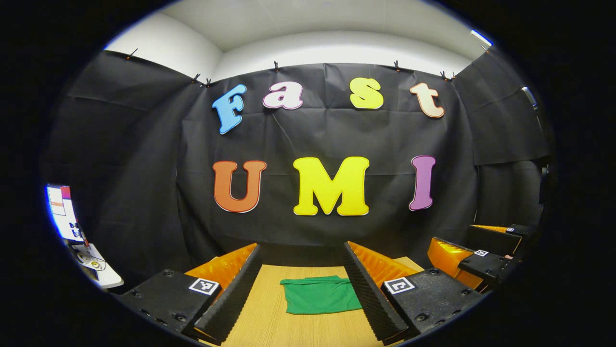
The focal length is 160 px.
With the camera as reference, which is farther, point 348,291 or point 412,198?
point 412,198

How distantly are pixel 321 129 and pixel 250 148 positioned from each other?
338mm

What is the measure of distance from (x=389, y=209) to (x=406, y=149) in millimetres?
318

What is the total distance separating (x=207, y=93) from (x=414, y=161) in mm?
1231

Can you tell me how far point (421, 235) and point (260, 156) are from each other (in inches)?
35.66

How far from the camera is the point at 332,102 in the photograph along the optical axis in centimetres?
65.0

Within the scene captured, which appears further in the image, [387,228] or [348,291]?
[387,228]

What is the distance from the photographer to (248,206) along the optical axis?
0.664 meters

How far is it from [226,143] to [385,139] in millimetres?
756

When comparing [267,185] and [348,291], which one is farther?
[267,185]

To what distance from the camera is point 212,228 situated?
0.663 m

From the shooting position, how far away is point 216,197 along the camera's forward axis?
0.670 meters

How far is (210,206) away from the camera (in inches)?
26.27

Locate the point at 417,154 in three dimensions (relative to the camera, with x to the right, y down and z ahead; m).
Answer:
(0.520, -0.119, 0.580)

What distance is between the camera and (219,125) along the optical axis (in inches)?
26.85

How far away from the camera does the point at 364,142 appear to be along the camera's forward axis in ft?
2.059

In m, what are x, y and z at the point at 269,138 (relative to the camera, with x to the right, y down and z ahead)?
(-0.172, -0.202, 0.671)

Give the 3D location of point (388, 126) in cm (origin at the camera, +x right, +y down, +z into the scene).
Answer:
(37.8, -26.6, 61.1)

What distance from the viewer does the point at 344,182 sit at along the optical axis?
2.064ft

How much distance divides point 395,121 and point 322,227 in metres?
0.648

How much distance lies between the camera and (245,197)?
66.5 centimetres
